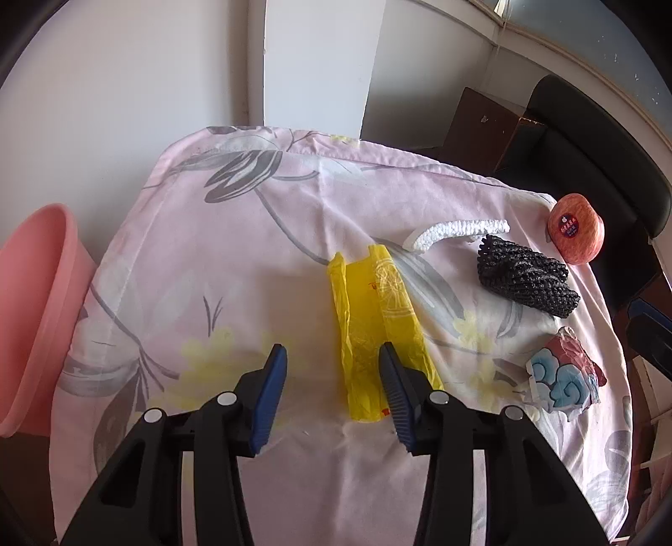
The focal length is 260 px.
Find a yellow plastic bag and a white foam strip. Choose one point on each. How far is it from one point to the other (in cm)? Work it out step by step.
Yellow plastic bag: at (374, 323), depth: about 12.8 cm
White foam strip: at (454, 232), depth: about 16.7 cm
Difference across the image: about 8.6 cm
Depth difference = 16.7 - 12.8 = 3.9 cm
Distance = sqrt(difference across the image^2 + depth difference^2) = sqrt(8.6^2 + 3.9^2) = 9.4 cm
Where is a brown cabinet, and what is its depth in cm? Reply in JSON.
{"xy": [487, 122], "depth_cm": 49.1}
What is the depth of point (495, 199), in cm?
22.3
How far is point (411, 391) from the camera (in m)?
0.082
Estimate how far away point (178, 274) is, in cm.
14.8
